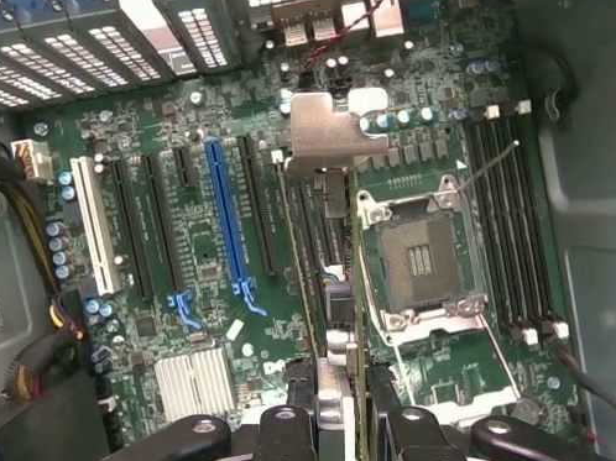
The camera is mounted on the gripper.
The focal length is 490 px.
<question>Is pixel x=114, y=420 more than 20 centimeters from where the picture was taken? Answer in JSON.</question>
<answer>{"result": true}</answer>
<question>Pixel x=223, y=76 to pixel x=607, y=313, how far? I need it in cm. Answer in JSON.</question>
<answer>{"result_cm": 27.4}</answer>
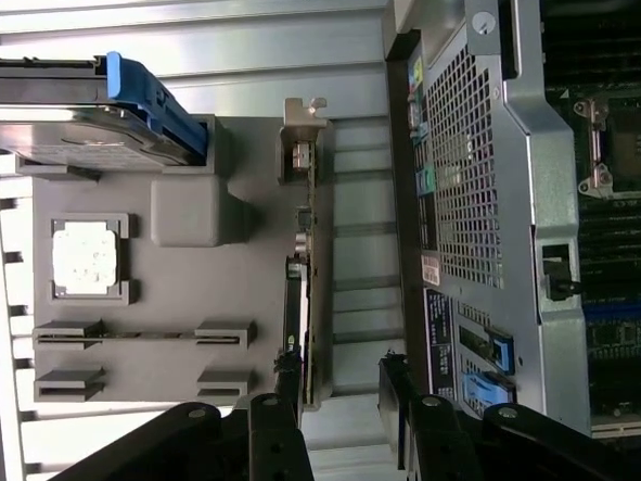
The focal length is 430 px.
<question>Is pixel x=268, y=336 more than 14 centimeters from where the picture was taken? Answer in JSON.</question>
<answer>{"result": true}</answer>
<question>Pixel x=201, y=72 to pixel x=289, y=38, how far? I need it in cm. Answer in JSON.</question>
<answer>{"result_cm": 7.0}</answer>
